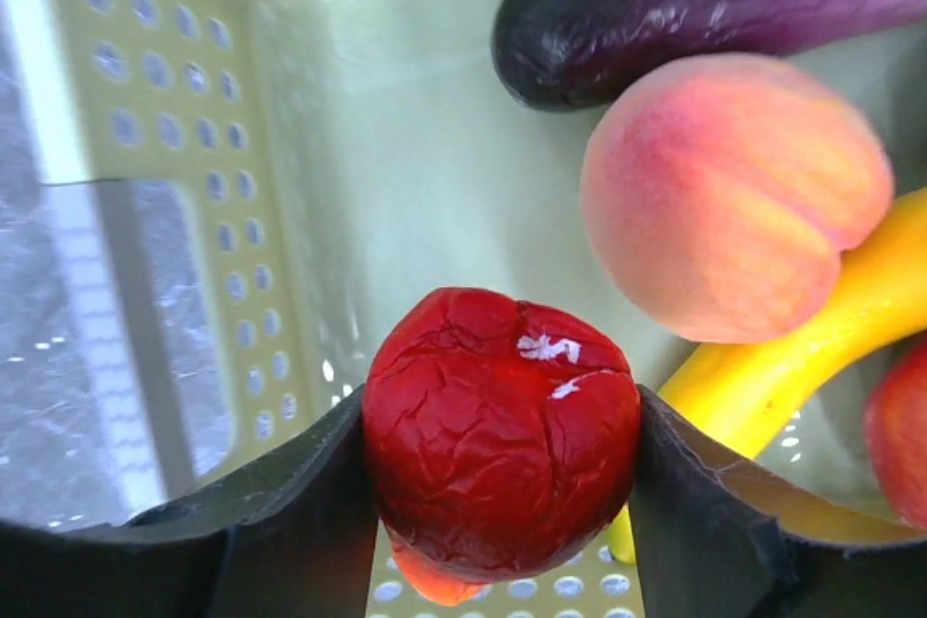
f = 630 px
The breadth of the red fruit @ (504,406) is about fifty millimetres.
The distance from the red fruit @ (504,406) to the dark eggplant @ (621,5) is one hundred fourteen millimetres.
